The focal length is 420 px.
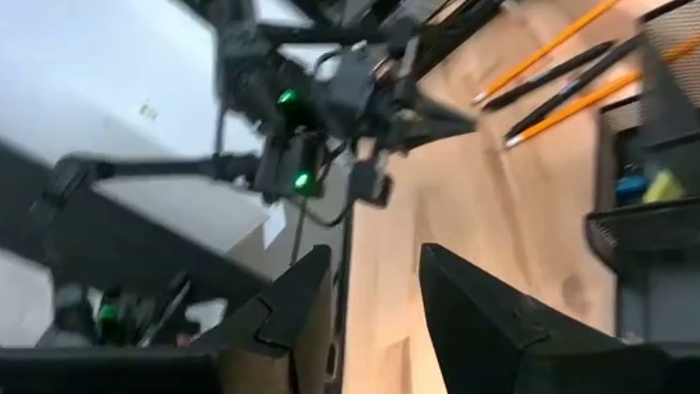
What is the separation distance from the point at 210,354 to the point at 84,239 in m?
2.314

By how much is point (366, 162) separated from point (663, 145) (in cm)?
24.0

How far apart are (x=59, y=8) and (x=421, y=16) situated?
2775mm

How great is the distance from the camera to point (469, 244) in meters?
0.404

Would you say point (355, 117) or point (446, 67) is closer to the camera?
point (355, 117)

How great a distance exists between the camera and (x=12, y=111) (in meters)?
2.366

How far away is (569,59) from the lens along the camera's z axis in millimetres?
420

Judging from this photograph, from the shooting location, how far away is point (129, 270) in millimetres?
2069

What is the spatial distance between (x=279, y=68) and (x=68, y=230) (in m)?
1.983

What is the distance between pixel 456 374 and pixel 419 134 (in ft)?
1.105

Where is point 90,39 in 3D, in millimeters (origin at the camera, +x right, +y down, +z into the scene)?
(-1691, -1029, 2641)

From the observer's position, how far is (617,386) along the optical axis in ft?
0.141

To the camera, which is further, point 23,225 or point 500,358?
point 23,225

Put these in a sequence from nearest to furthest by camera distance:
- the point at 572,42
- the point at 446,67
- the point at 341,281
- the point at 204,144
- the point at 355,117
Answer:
the point at 355,117 < the point at 572,42 < the point at 341,281 < the point at 446,67 < the point at 204,144

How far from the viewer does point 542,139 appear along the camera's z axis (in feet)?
1.320

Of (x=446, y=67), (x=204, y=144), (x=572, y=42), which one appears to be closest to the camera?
(x=572, y=42)

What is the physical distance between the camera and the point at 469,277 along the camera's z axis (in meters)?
0.084

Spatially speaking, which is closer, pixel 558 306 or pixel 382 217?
pixel 558 306

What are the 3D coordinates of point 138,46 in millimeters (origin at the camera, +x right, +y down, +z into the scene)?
(-1464, -1037, 2813)

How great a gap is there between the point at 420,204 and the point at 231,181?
46.4cm

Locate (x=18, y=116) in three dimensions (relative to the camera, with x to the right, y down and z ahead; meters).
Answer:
(-1.954, -0.477, 2.386)

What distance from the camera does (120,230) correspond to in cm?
204.7

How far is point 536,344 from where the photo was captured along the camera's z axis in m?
0.059
